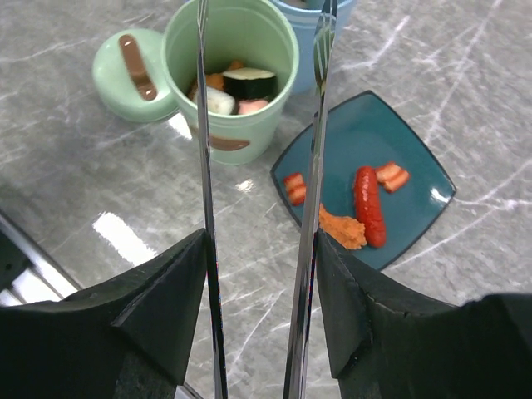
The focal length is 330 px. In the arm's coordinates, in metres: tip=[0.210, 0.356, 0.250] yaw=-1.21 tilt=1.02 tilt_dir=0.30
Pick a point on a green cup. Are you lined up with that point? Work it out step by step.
Green cup: at (248, 31)
Spot straight below the gripper: (249, 241)
Error right in the image ≈ -0.006 m
Error up in the image ≈ 0.191 m
Image right, in the arm's axes = (cos(yaw), sin(yaw)) = (cos(-1.21), sin(-1.21)) = (0.353, -0.936)
Image up, in the arm's axes = (-sin(yaw), cos(yaw)) = (0.936, 0.353)
Move = error right × image right + error up × image up = -0.006 × (0.353, -0.936) + 0.191 × (0.936, 0.353) = (0.177, 0.073) m
Target = tip + move = (0.210, 0.356) + (0.177, 0.073) = (0.387, 0.429) m
Length of the move = √(0.177² + 0.073²) = 0.191 m
Lined up (within 0.02 m)? 0.191 ≥ 0.02, so no
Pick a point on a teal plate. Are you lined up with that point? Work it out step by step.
Teal plate: at (366, 132)
Spot straight below the gripper: (249, 241)
Error right in the image ≈ 0.142 m
Error up in the image ≈ 0.133 m
Image right, in the arm's axes = (cos(yaw), sin(yaw)) = (cos(-1.21), sin(-1.21)) = (0.353, -0.936)
Image up, in the arm's axes = (-sin(yaw), cos(yaw)) = (0.936, 0.353)
Move = error right × image right + error up × image up = 0.142 × (0.353, -0.936) + 0.133 × (0.936, 0.353) = (0.175, -0.086) m
Target = tip + move = (0.210, 0.356) + (0.175, -0.086) = (0.385, 0.270) m
Length of the move = √(0.175² + (-0.086)²) = 0.195 m
Lined up (within 0.02 m)? 0.195 ≥ 0.02, so no
